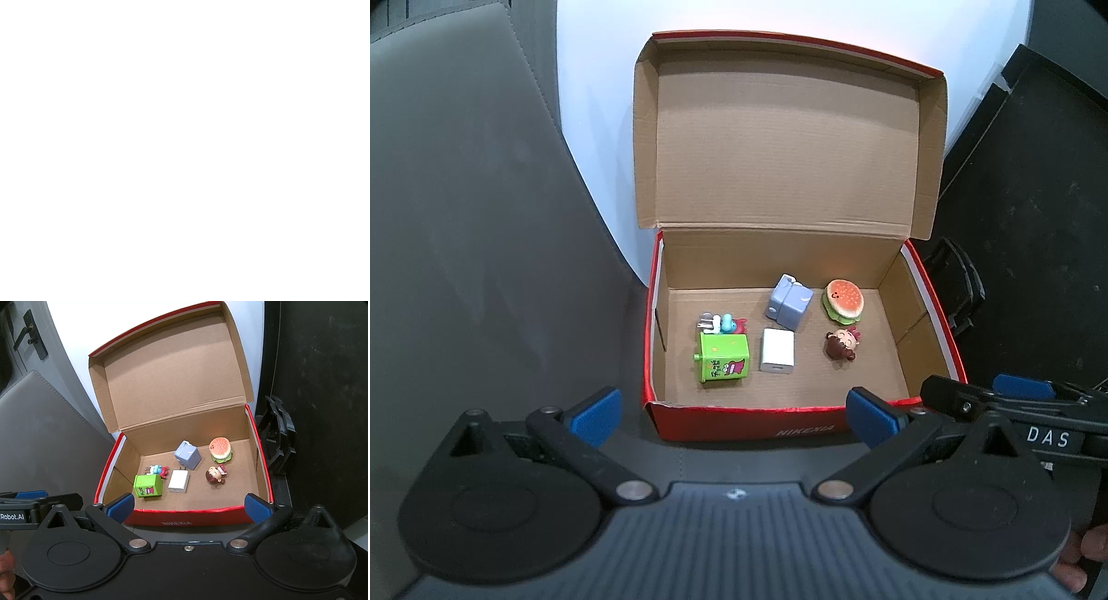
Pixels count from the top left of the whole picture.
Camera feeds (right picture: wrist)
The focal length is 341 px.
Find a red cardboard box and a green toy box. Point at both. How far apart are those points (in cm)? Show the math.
Red cardboard box: pixel (739, 421), depth ~ 29.0 cm
Green toy box: pixel (724, 363), depth ~ 35.3 cm
Difference across the image ~ 4.5 cm
Depth difference = 35.3 - 29.0 = 6.3 cm
Total distance = sqrt(difference across the image**2 + depth difference**2) = sqrt(4.5**2 + 6.3**2) = 7.7 cm
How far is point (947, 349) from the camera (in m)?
0.329
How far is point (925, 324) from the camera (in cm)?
36.9
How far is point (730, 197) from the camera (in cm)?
36.1
